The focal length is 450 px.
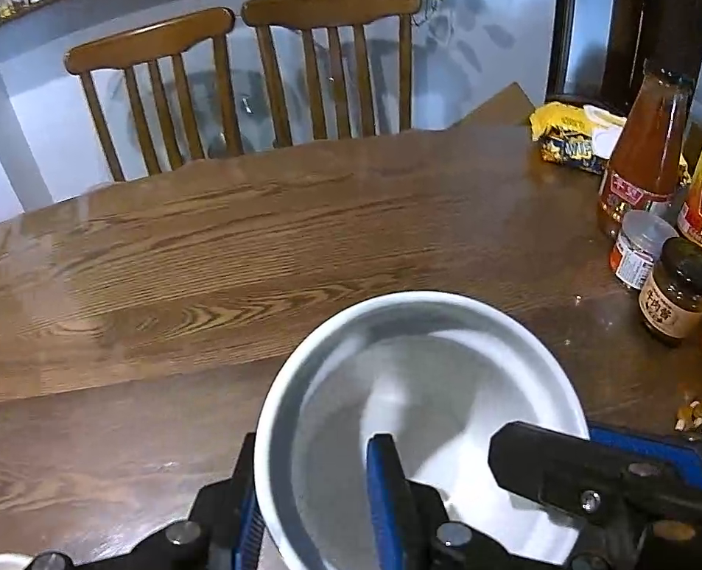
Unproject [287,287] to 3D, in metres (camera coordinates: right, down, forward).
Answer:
(-0.049, 0.002, 0.351)

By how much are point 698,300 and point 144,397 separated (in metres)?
0.401

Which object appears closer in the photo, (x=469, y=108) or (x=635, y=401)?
(x=635, y=401)

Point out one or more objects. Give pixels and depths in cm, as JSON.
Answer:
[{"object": "snack bag", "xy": [566, 141], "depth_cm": 46.6}, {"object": "wooden table", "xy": [205, 264], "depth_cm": 37.8}, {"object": "white deep bowl", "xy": [418, 412], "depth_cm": 12.7}]

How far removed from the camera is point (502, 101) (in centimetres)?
132.7

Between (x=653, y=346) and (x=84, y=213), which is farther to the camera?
(x=84, y=213)

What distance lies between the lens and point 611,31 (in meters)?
2.387

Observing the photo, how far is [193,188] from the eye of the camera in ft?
1.576

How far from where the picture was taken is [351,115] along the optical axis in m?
1.164

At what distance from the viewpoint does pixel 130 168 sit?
116.9cm

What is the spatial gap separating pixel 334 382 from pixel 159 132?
1.181 m

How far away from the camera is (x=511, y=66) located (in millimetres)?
1272

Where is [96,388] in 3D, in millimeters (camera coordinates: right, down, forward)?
(-186, 72, 285)

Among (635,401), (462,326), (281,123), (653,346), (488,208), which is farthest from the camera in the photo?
(281,123)

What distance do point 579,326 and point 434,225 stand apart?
0.159 meters

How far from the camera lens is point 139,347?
1.027ft

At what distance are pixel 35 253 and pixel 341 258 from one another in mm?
351

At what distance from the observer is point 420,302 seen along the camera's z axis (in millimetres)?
114
